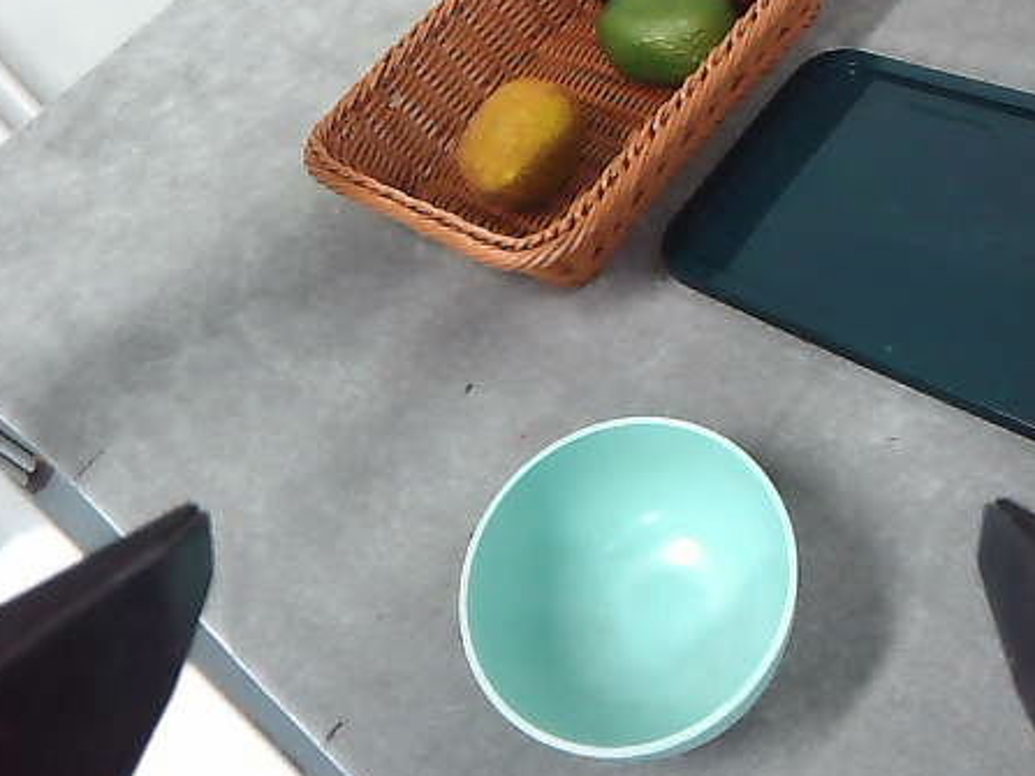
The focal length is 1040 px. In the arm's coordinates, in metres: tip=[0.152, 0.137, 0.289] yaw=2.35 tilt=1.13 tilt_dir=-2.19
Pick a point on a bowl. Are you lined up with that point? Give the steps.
Bowl: pixel (630, 566)
Where the gripper would land if it went straight down: below the picture
Error right in the picture: about -0.076 m
Error up in the picture: about 0.132 m
Picture right, in the arm's axes = (cos(yaw), sin(yaw)) = (cos(2.35), sin(2.35)) = (-0.703, 0.711)
Picture up, in the arm's axes = (-sin(yaw), cos(yaw)) = (-0.711, -0.703)
Move = error right * picture right + error up * picture up = -0.076 * (-0.703, 0.711) + 0.132 * (-0.711, -0.703) = (-0.040, -0.147) m
New position = tip + move = (0.152, 0.137) + (-0.040, -0.147) = (0.112, -0.010) m
Distance to move = sqrt((-0.040)^2 + (-0.147)^2) = 0.152 m
Lined up (within 0.02 m)? 0.152 >= 0.02, so no
